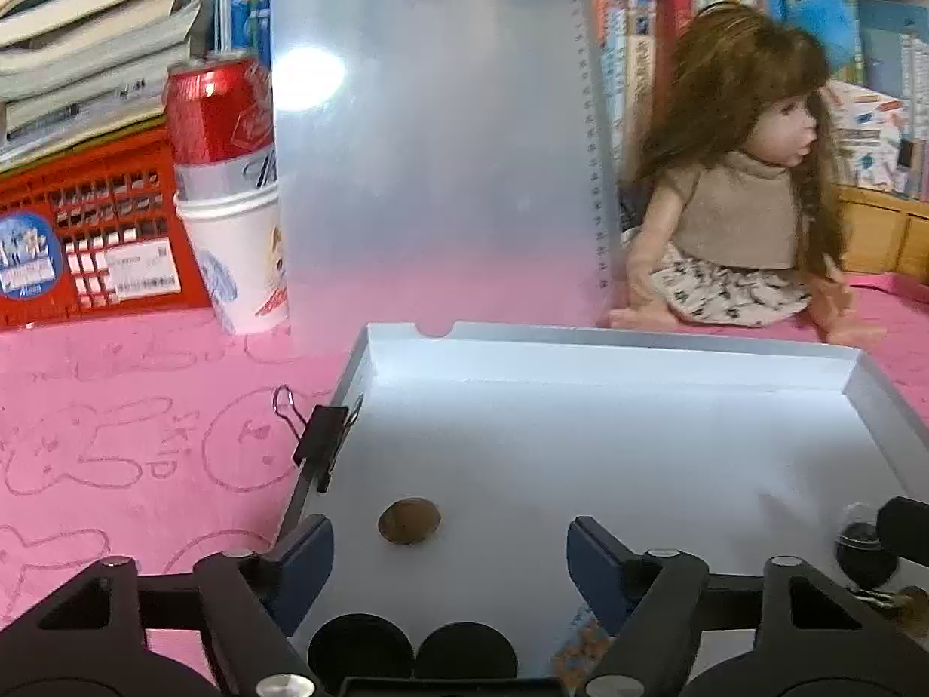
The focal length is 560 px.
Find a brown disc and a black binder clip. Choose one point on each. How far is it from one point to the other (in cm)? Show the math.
Brown disc: pixel (409, 520), depth ≈ 21.3 cm
Black binder clip: pixel (326, 434), depth ≈ 22.4 cm
Difference across the image ≈ 4.7 cm
Depth difference = 22.4 - 21.3 = 1.1 cm
Straight-line distance = √(difference across the image² + depth difference²) = √(4.7² + 1.1²) = 4.8 cm
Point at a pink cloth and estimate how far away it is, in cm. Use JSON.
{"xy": [79, 459], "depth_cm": 25.8}
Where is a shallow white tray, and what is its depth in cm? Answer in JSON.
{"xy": [902, 412], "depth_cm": 23.6}
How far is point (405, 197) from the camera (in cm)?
35.1
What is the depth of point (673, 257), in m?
0.376
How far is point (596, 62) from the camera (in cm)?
33.8
